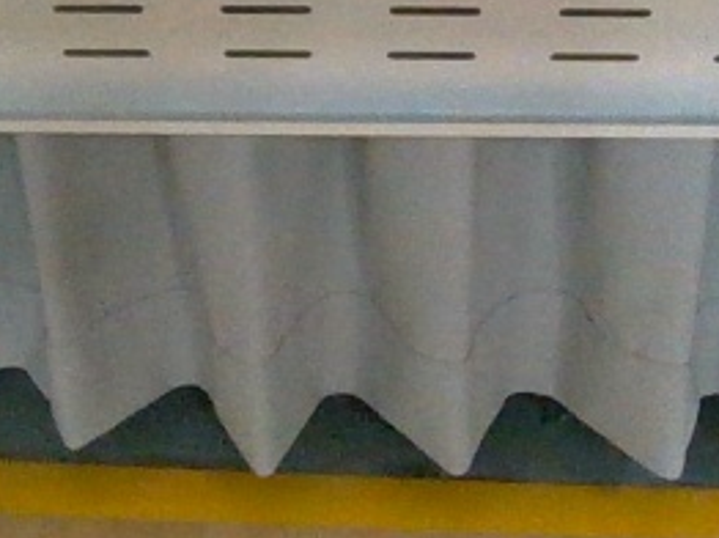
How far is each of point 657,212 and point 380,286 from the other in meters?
0.197

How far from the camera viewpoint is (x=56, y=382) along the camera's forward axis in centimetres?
79.3

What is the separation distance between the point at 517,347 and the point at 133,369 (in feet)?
0.889

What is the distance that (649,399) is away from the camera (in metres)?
0.737

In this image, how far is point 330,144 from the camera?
0.722 m

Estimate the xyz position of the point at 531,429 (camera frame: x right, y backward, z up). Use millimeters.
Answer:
(127, -852, -118)

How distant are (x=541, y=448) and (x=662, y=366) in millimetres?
145

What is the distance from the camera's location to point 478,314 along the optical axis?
760 mm

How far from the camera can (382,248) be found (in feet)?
2.548

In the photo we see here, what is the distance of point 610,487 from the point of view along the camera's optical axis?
2.716ft

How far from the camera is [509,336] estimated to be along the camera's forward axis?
2.530 ft

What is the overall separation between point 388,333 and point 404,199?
0.094 m

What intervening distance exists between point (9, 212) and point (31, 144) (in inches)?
2.92

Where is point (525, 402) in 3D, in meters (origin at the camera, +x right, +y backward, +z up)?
(0.123, -0.850, -0.098)

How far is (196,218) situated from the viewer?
0.764m

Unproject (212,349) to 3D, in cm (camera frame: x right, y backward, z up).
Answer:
(-11.0, -81.7, -5.8)

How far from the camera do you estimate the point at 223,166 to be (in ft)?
2.439
